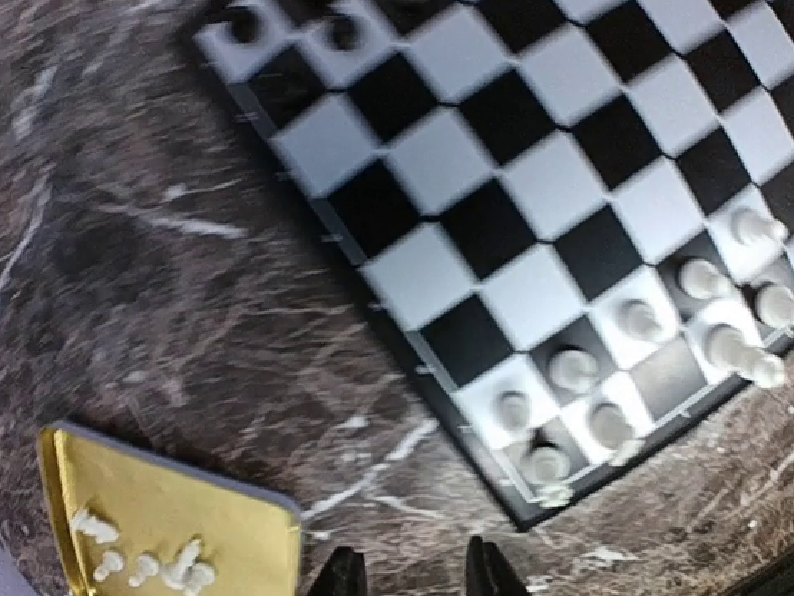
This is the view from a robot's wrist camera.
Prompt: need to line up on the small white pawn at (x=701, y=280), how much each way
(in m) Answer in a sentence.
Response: It needs 0.116 metres to the right and 0.026 metres up.

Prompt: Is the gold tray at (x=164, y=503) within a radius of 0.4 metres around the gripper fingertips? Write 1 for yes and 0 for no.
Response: 1

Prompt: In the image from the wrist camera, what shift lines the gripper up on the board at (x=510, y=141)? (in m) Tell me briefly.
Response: Just 0.037 metres to the right and 0.071 metres up.

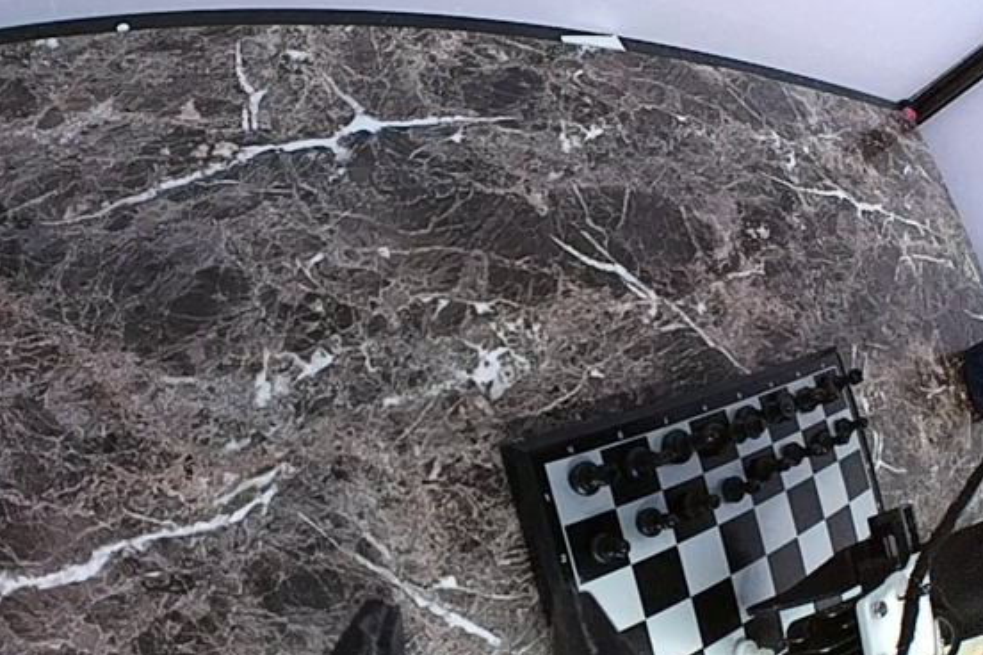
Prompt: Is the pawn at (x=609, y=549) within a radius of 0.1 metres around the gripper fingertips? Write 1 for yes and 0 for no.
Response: 0

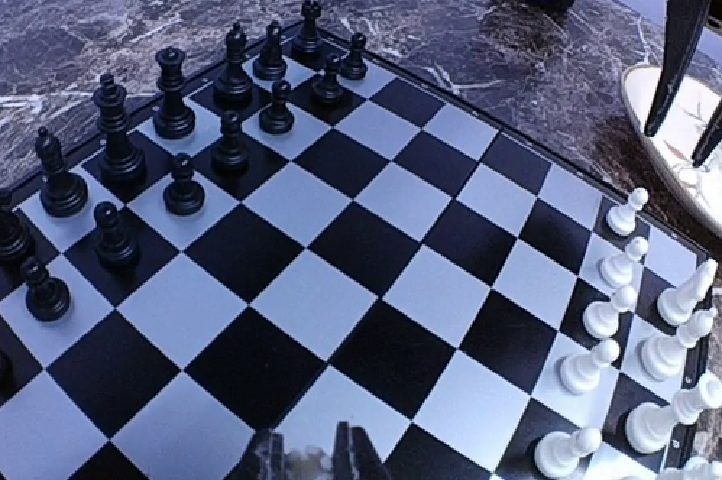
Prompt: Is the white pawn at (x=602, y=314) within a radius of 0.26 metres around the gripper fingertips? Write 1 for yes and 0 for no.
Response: 1

